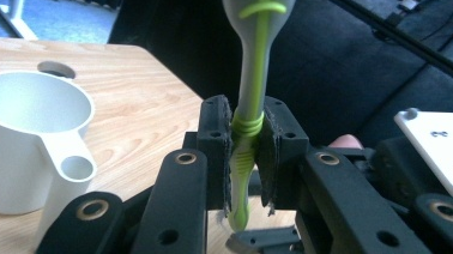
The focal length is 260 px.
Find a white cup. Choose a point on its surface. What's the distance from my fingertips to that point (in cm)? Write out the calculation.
Where the fingertips would meet: pixel (239, 127), depth ≈ 11.4 cm
White cup: pixel (32, 167), depth ≈ 18.2 cm
Ahead = object depth − fingertip depth = 18.2 − 11.4 = 6.8 cm
Right of the fingertips ≈ -13.9 cm
Down from the fingertips ≈ 3.3 cm
Distance = √(ahead² + right² + down²) = √(6.8² + (-13.9)² + 3.3²) = 15.8 cm
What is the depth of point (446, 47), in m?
0.855
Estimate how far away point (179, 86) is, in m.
0.560
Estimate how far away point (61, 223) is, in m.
0.053
